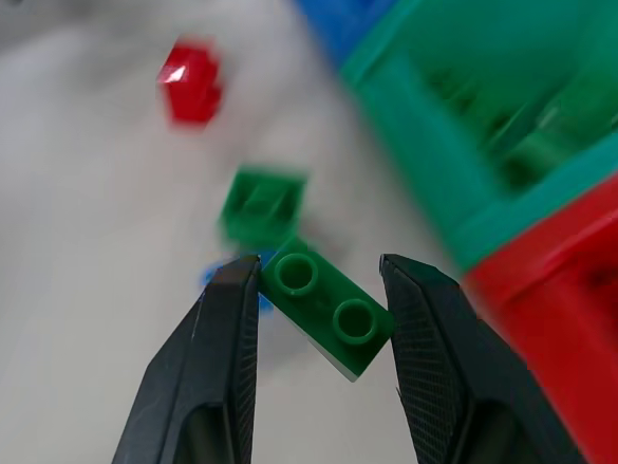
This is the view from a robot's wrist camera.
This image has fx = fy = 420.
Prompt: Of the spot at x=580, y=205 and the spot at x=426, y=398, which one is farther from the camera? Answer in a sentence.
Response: Of the spot at x=426, y=398 and the spot at x=580, y=205, the more remote from the camera is the spot at x=580, y=205.

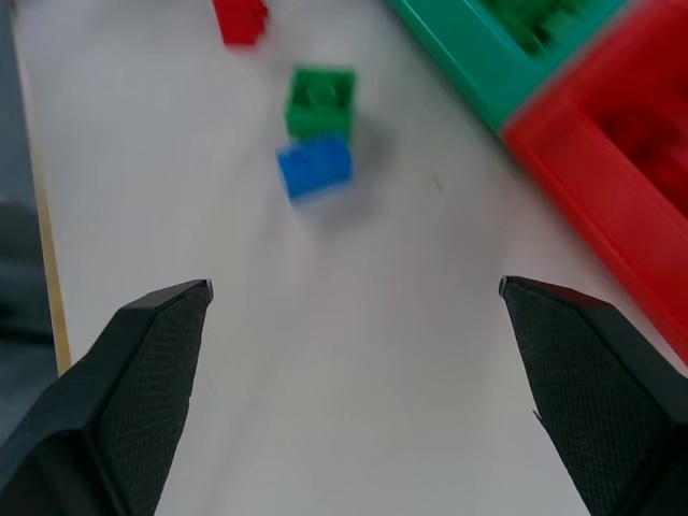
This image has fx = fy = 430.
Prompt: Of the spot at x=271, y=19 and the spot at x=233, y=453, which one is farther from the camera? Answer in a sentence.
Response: Of the spot at x=233, y=453 and the spot at x=271, y=19, the more remote from the camera is the spot at x=271, y=19.

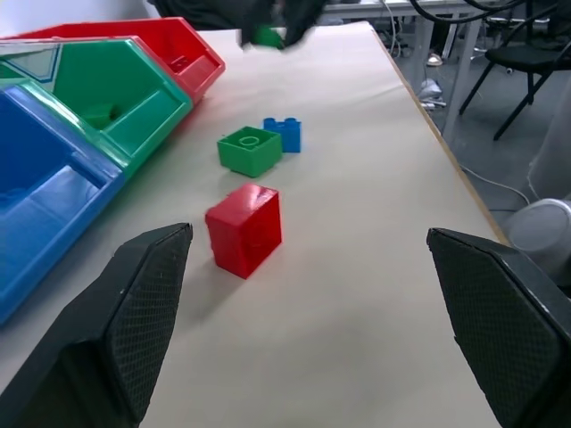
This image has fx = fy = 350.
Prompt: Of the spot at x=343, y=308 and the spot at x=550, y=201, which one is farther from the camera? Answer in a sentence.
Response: Of the spot at x=550, y=201 and the spot at x=343, y=308, the more remote from the camera is the spot at x=550, y=201.

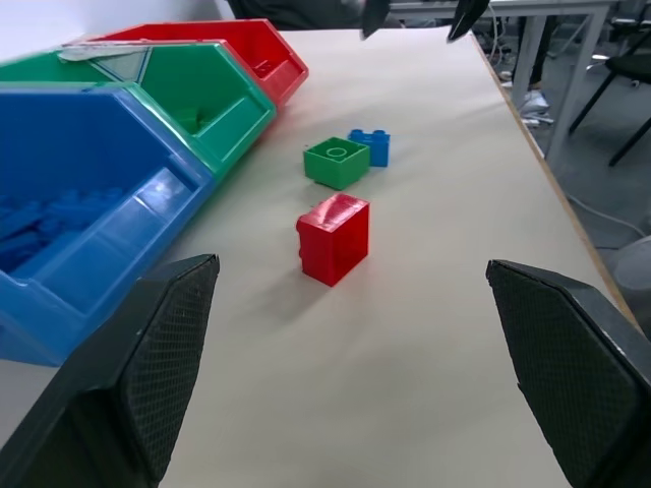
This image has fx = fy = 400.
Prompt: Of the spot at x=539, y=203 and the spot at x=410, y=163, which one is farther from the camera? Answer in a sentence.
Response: Of the spot at x=410, y=163 and the spot at x=539, y=203, the more remote from the camera is the spot at x=410, y=163.

